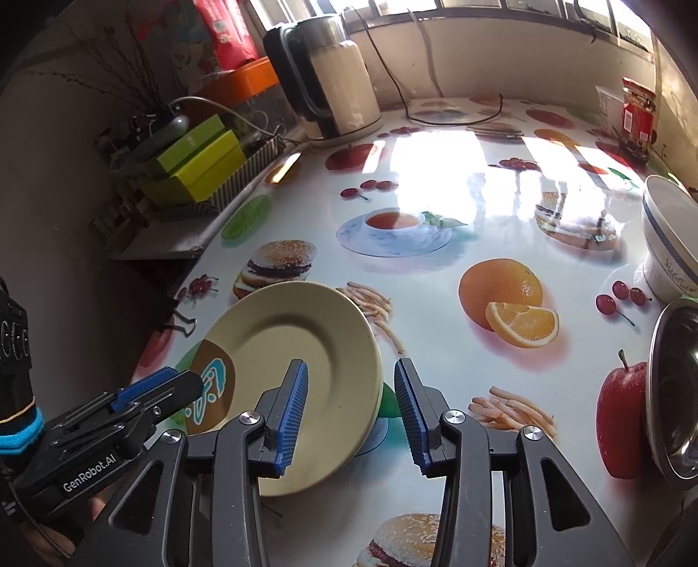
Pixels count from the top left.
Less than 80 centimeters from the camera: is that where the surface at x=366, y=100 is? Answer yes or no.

yes

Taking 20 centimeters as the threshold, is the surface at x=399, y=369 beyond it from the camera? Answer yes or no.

no

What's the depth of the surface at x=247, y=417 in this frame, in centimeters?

about 7.7 centimeters

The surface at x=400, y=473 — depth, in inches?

about 5.1 inches

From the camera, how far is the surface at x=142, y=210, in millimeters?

about 552 millimeters

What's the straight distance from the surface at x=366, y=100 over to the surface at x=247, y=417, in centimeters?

about 46.9 centimeters

